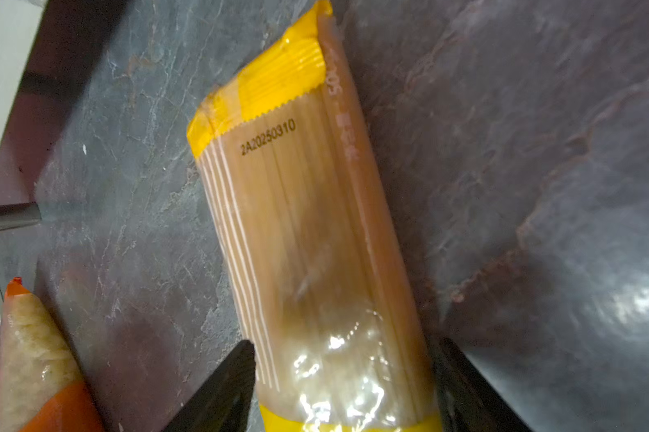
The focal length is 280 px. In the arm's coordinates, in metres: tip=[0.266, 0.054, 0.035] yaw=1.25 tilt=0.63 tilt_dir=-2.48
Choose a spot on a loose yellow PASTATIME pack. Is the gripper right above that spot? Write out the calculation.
Loose yellow PASTATIME pack: at (305, 216)
Where the gripper would land: (336, 357)
Error right in the image ≈ -0.012 m
Error up in the image ≈ 0.046 m
Image right, in the arm's axes = (cos(yaw), sin(yaw)) = (cos(1.25), sin(1.25)) = (0.315, 0.949)
Image up, in the arm's axes = (-sin(yaw), cos(yaw)) = (-0.949, 0.315)
Move = error right × image right + error up × image up = -0.012 × (0.315, 0.949) + 0.046 × (-0.949, 0.315) = (-0.047, 0.003) m
Goal = tip + move = (0.266, 0.054) + (-0.047, 0.003) = (0.219, 0.057) m
Length of the move = √((-0.047)² + 0.003²) = 0.047 m
Lined up (within 0.02 m)? 0.047 ≥ 0.02, so no
